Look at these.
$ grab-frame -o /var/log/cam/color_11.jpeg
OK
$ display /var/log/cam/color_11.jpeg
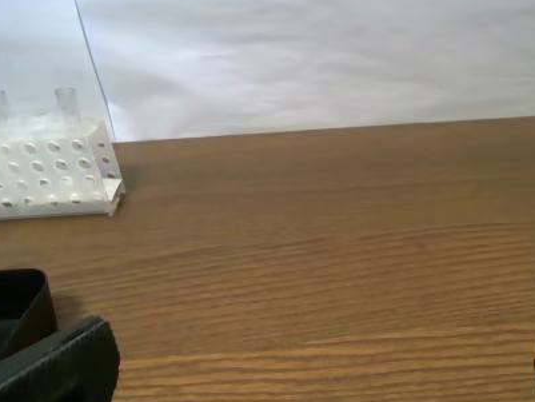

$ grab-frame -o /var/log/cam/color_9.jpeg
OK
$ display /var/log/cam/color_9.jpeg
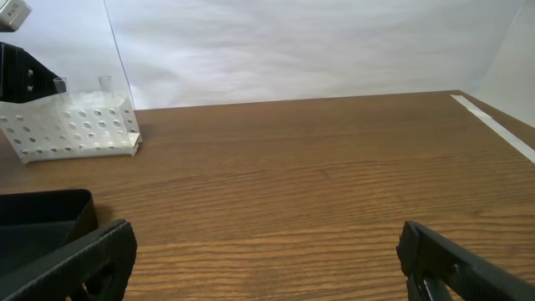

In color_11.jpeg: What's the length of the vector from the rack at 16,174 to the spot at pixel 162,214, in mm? 141 millimeters
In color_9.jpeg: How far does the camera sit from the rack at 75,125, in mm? 419 millimeters
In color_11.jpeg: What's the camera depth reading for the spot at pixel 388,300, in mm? 329 millimeters
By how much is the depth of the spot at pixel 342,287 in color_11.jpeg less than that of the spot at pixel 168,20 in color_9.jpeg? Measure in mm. 172 millimeters
